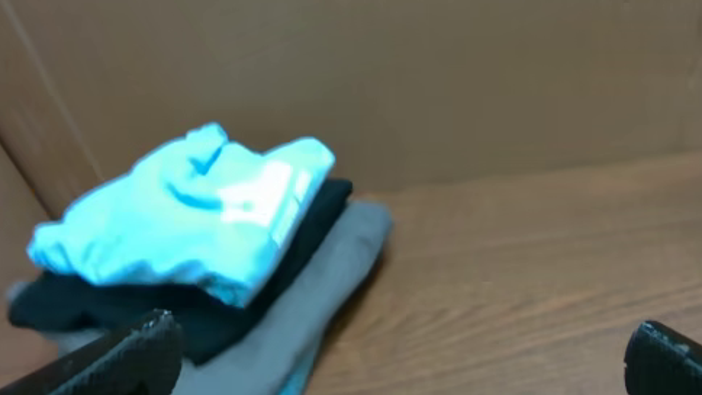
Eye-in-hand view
1. In this wrist-cam shot, is the blue cloth at (189, 222) right of the fingers?
no
2. how much further forward from fingertips to the blue cloth at (189, 222)
Reply in plain English.
I'd say 25.6 cm.
